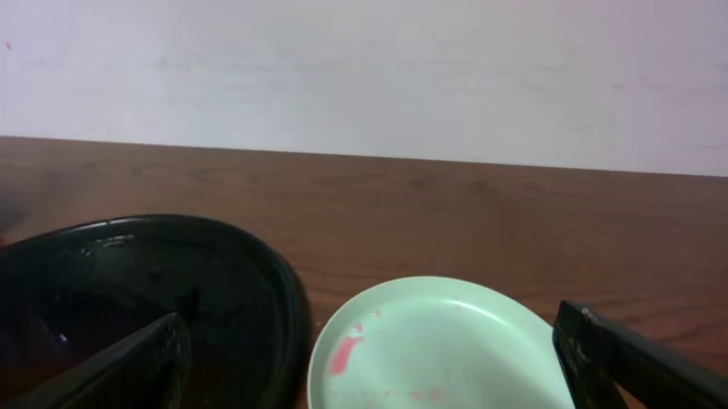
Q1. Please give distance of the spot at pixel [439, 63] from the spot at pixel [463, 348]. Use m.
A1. About 0.41m, straight-line.

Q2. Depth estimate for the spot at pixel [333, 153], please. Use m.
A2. The camera is 0.63m from the spot at pixel [333, 153].

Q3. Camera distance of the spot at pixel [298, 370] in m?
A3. The spot at pixel [298, 370] sits about 0.27m away.

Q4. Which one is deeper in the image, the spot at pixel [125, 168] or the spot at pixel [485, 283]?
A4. Probably the spot at pixel [125, 168].

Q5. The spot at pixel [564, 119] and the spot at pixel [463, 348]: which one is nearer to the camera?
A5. That would be the spot at pixel [463, 348].

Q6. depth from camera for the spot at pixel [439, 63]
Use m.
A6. Depth: 0.54m.

